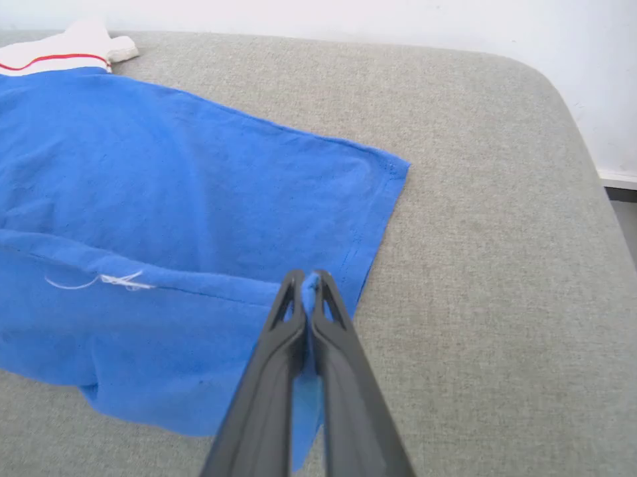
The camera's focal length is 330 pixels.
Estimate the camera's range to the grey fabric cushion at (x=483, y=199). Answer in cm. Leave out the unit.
26.1

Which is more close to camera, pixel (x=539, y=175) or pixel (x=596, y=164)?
pixel (x=539, y=175)

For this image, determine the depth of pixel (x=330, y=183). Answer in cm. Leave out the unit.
25.2

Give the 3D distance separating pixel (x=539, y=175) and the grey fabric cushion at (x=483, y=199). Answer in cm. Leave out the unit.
6.7

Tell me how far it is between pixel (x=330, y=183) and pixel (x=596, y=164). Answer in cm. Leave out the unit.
66.5

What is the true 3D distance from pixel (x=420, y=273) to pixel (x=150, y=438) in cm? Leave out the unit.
19.5

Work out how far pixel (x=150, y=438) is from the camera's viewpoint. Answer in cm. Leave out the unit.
18.4

